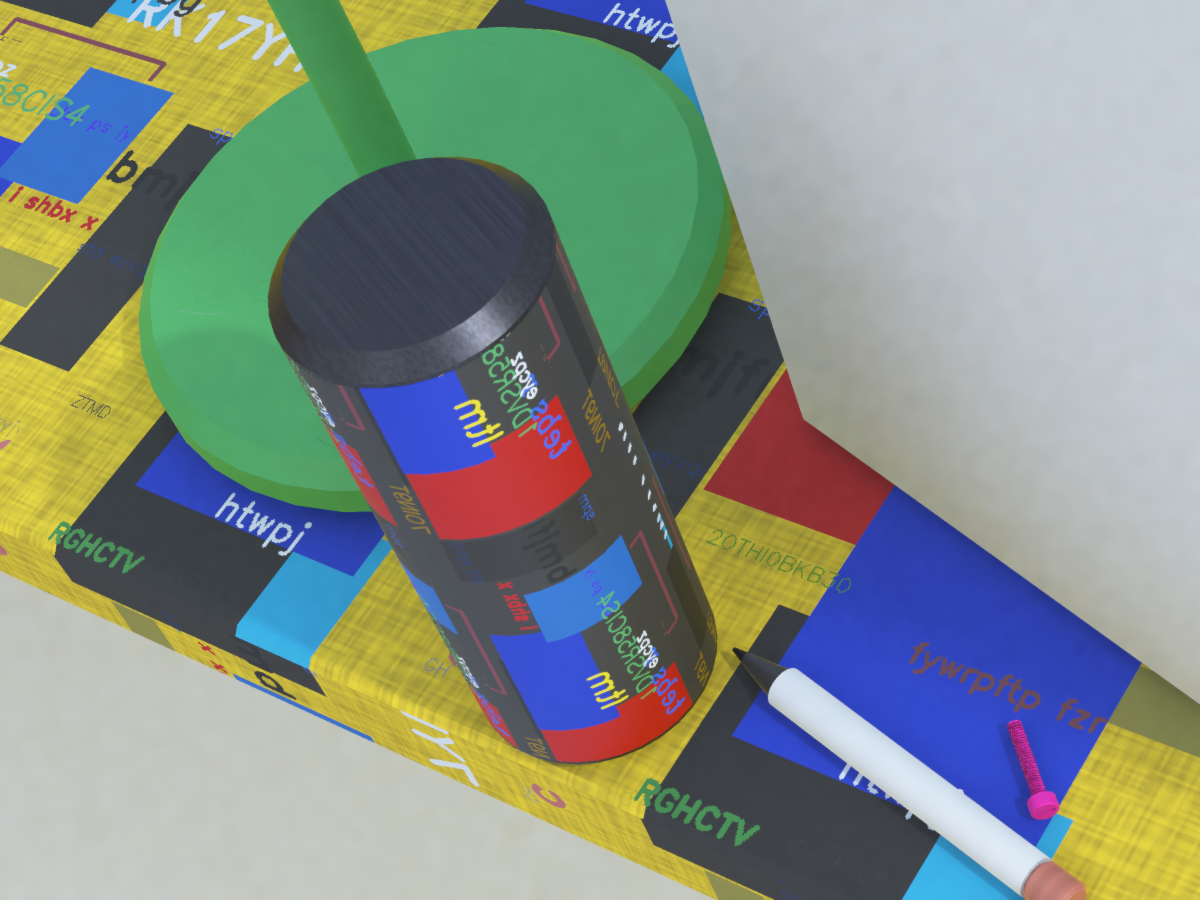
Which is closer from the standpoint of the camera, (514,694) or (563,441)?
(563,441)

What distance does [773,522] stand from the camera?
1.897 ft

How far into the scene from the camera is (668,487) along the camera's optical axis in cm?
59.2

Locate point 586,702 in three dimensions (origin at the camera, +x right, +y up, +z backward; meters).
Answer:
(-0.003, -0.050, -0.530)

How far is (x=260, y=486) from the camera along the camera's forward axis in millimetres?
613

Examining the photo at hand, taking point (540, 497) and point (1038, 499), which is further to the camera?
point (1038, 499)

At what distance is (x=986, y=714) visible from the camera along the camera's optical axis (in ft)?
1.754

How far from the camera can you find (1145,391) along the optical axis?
0.446 metres

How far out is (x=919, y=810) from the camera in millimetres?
518

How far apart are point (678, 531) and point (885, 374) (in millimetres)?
52

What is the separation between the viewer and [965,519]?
1.813ft

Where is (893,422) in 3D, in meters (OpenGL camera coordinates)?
(0.060, 0.006, -0.548)

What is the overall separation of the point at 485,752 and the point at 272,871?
0.944m

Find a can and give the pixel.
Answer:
[497, 452]

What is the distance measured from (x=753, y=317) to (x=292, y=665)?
133 mm

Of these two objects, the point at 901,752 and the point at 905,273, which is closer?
the point at 905,273

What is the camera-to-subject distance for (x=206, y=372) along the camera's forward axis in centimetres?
62.6

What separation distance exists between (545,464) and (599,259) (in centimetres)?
14.5
